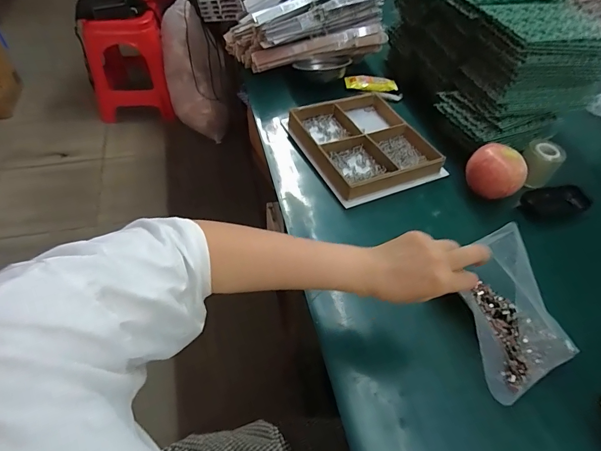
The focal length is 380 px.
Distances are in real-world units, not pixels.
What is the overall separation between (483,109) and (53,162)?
1.658 metres

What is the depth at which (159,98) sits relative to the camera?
171.0 centimetres

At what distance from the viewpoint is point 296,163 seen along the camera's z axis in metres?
0.678

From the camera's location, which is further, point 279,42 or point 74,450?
point 279,42

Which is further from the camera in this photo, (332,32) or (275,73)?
(275,73)

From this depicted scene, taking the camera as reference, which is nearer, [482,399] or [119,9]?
[482,399]

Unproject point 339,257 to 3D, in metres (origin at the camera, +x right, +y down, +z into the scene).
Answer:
(0.041, 0.033, 0.391)

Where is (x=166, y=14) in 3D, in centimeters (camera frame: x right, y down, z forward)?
(-54.2, -85.4, 152.8)

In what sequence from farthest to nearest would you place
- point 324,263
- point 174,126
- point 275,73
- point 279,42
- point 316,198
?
point 174,126
point 275,73
point 279,42
point 316,198
point 324,263

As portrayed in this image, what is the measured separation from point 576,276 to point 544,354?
32.7cm

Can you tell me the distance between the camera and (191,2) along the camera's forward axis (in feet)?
4.829

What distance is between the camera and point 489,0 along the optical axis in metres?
0.641

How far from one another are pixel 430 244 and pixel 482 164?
0.951 ft

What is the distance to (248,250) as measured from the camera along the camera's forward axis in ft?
1.234

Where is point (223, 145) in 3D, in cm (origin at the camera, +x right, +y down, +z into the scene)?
(-34.1, -35.6, 167.7)

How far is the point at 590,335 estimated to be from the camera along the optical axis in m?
0.623

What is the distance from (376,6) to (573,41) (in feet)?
1.315

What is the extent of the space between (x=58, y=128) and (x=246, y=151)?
88.0cm

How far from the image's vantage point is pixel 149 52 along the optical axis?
160.6 cm

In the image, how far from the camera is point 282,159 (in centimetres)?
66.9

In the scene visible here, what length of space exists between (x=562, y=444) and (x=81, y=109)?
210.7cm

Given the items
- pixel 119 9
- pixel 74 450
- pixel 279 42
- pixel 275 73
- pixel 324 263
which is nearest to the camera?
pixel 74 450

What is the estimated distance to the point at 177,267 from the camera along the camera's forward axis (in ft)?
1.052
